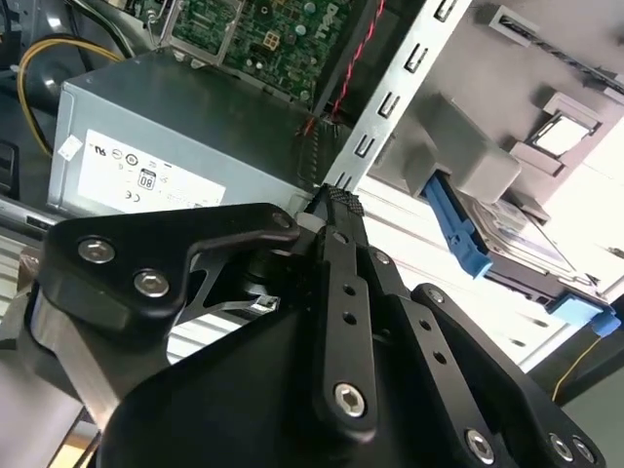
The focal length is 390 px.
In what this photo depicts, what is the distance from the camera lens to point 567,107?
322 millimetres

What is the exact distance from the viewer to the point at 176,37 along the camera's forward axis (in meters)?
0.293

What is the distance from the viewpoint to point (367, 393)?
66 mm

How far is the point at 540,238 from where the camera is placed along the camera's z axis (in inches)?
11.83

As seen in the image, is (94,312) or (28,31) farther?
(28,31)

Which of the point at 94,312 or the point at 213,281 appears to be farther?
the point at 213,281

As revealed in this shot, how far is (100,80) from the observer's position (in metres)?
0.209

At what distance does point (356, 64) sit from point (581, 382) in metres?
2.150

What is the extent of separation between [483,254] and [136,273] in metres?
0.212

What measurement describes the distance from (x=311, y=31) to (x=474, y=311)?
0.366m

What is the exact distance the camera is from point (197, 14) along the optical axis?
11.57 inches

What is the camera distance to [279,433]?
0.061m

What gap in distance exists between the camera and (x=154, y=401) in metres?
0.057

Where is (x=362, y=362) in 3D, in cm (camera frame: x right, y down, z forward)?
(1.0, 2.4, 7.3)

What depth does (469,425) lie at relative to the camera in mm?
67

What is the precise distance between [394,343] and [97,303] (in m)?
0.065

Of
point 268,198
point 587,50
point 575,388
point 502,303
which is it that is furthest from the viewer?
point 575,388

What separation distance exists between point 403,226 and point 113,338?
0.370 m

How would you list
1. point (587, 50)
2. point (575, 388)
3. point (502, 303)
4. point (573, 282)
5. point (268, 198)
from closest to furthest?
1. point (268, 198)
2. point (573, 282)
3. point (587, 50)
4. point (502, 303)
5. point (575, 388)

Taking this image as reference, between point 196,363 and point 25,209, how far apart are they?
0.703ft

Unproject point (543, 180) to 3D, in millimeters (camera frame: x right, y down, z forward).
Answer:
(223, -49, 366)

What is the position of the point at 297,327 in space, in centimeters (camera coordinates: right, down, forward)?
(-0.3, 2.1, 8.7)

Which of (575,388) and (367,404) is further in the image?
(575,388)
